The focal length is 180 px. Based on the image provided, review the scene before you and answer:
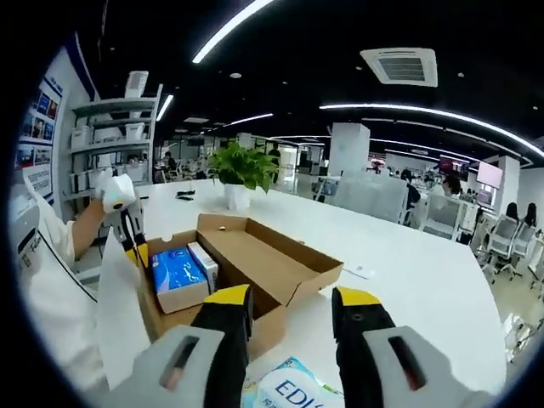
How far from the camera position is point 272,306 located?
8.40 inches

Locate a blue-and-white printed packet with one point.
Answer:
(293, 387)

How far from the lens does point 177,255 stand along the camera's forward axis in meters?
0.321

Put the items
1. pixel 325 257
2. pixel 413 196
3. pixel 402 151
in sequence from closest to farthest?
pixel 325 257 < pixel 413 196 < pixel 402 151

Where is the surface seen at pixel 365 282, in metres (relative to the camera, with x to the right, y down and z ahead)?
(0.195, 0.185, 0.381)

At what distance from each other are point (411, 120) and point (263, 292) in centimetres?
501.3

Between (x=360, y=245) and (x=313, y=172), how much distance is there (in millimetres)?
4881

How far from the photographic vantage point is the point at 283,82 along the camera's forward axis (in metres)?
2.840

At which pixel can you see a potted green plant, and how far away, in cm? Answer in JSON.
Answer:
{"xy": [242, 170], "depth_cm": 80.4}

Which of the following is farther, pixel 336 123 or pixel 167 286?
pixel 336 123

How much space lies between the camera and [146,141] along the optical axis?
5.248 feet

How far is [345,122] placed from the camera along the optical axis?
193.99 inches

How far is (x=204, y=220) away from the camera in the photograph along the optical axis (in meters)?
0.404

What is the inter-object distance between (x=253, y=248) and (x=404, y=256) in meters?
0.501

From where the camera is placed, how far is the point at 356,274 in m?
0.420

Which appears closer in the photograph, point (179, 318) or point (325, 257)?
point (179, 318)

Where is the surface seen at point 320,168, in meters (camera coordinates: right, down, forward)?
(1.014, -1.149, 5.237)

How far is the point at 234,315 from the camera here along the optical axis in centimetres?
6.7

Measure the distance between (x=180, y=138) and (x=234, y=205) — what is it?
5457mm
